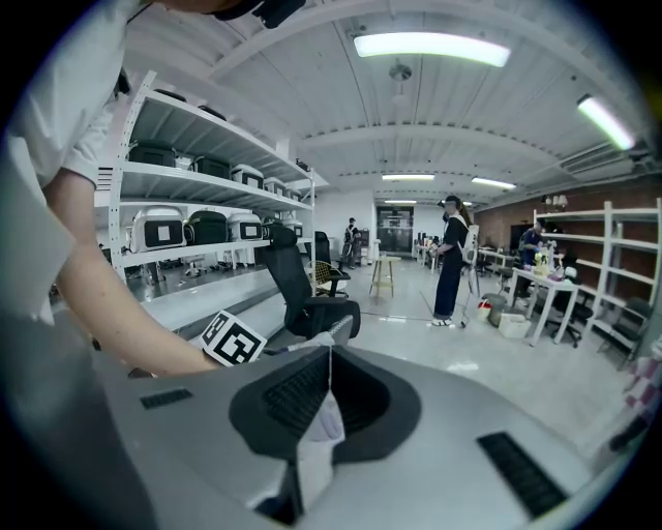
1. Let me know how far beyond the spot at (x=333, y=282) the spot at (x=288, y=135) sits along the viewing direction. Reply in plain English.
The spot at (x=288, y=135) is 0.57 m farther back.
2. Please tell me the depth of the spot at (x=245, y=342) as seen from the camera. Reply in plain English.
Roughly 0.20 m from the viewpoint.
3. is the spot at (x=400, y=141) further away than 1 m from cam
Yes.
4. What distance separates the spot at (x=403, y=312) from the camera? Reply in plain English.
It's about 2.12 m away.
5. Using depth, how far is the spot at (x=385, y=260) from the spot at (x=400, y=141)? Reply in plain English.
I get 2.23 m.
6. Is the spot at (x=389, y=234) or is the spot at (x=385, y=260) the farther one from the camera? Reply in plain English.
The spot at (x=389, y=234).
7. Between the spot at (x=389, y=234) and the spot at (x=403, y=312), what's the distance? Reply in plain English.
Just about 3.37 m.
